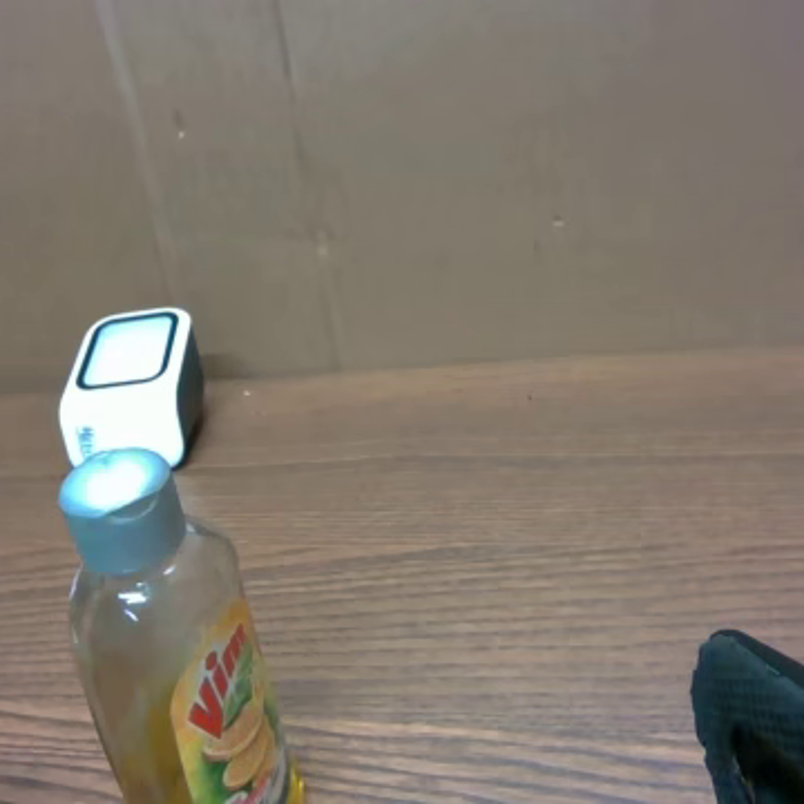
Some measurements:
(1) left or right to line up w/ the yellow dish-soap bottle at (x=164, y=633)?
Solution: left
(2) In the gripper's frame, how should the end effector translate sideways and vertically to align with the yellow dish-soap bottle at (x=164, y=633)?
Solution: left by 0.055 m and down by 0.079 m
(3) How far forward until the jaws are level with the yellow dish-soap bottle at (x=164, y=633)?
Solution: 0.092 m
